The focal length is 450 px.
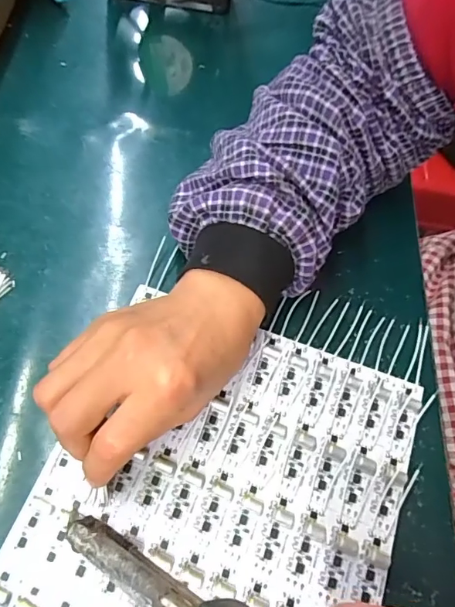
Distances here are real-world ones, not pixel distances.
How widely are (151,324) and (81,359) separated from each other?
0.04 metres

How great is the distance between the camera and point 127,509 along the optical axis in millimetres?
240

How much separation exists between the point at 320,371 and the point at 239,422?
62 mm

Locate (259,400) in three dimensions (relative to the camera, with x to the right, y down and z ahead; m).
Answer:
(0.020, 0.061, 0.281)

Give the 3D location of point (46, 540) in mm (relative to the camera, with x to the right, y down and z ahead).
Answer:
(-99, 129, 227)

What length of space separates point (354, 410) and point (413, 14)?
22.6cm

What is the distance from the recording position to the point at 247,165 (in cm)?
27.9

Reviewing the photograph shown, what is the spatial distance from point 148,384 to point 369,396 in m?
0.16

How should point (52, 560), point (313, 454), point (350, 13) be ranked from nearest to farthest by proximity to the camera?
point (52, 560)
point (313, 454)
point (350, 13)

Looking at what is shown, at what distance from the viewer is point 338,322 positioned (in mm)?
312

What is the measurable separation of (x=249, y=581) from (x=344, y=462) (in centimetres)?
8.7

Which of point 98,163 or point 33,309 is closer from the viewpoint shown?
point 33,309

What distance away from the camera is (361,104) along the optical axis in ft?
0.99

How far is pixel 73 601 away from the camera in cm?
21.5

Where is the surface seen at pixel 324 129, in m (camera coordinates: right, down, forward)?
(0.058, -0.106, 0.293)

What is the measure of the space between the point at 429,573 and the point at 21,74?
0.48 meters

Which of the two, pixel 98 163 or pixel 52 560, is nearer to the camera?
pixel 52 560

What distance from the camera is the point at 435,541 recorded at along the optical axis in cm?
25.6

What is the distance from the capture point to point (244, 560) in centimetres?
23.7

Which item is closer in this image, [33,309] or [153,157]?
[33,309]

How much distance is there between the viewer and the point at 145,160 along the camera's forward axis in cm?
36.7

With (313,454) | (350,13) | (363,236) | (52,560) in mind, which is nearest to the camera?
(52,560)

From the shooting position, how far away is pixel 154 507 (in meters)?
0.24
